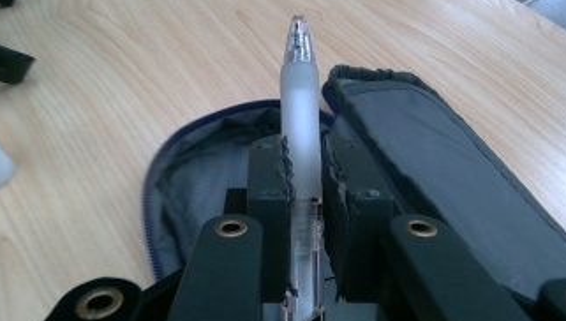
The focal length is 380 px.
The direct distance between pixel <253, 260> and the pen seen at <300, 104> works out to 5.3 cm.
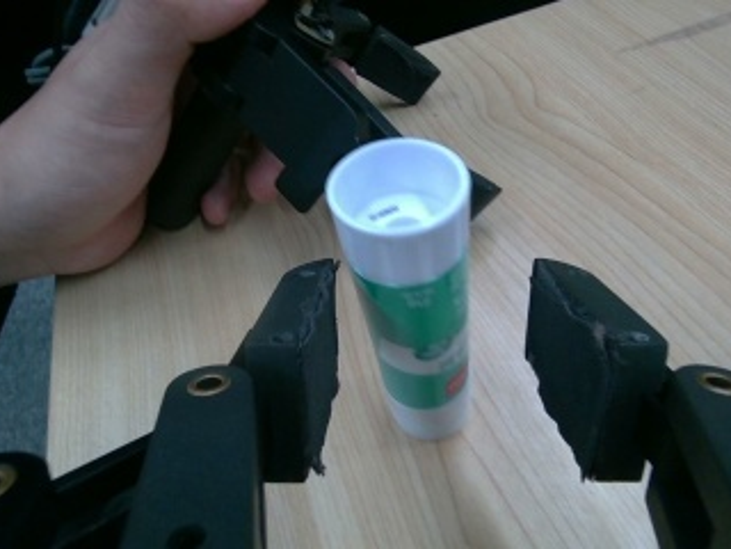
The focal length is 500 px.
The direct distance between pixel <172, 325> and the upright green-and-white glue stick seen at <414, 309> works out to 12.7 cm.
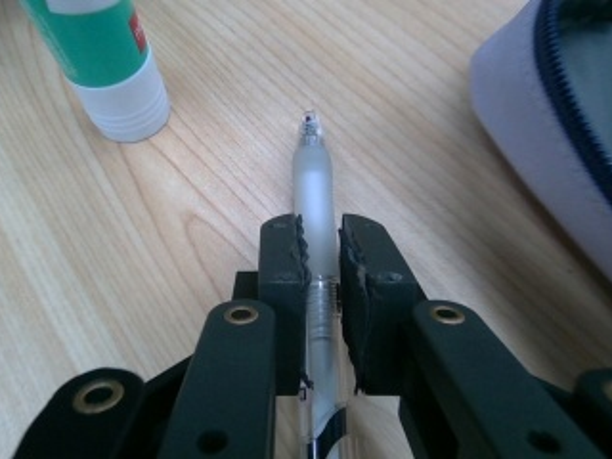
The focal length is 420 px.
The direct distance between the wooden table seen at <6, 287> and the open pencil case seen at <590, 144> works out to 14.8 cm.
